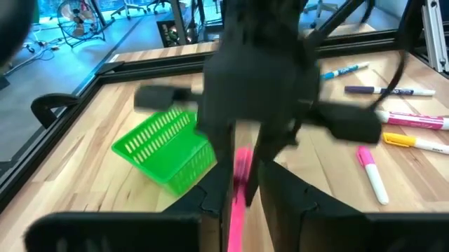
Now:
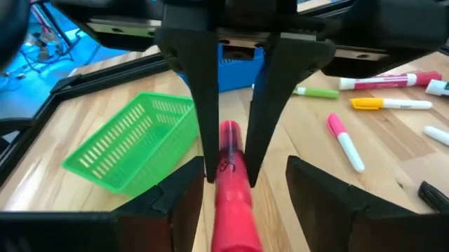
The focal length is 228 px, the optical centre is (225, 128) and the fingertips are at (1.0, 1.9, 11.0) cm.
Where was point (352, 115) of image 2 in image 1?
[383, 149]
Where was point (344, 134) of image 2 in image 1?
[372, 165]
